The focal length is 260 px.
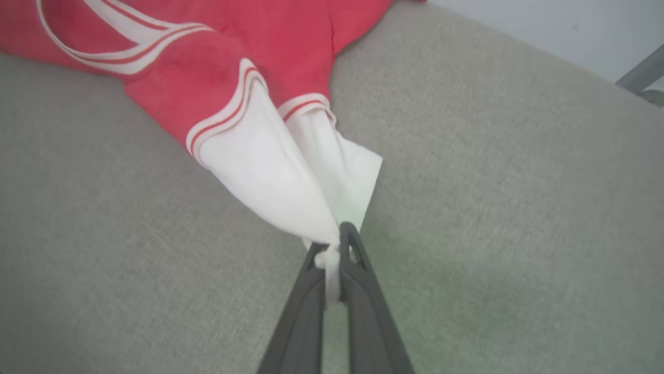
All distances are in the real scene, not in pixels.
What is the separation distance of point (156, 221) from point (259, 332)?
0.345ft

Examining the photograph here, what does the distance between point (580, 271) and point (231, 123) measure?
0.245m

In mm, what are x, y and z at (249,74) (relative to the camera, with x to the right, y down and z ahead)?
(-46, -62, 144)

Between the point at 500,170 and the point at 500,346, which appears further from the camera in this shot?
the point at 500,170

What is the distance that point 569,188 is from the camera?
0.628 ft

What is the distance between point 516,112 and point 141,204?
306 mm

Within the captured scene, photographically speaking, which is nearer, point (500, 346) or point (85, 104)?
point (500, 346)

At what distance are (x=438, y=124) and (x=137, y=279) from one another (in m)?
0.248

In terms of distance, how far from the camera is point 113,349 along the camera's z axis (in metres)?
0.162

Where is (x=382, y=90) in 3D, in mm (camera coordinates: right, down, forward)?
(43, -81, 217)

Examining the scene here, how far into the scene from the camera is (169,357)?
15.9 cm

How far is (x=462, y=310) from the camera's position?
0.526 feet

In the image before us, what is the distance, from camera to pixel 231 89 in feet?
0.495

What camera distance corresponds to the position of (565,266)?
0.171 m

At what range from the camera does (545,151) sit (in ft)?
0.664

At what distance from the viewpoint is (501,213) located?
0.182 meters

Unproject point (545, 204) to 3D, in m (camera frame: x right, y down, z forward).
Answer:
(0.158, 0.014, 0.186)

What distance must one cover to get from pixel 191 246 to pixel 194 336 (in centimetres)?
5.7

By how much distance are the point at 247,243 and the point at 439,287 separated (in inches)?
5.09

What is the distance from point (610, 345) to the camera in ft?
0.507
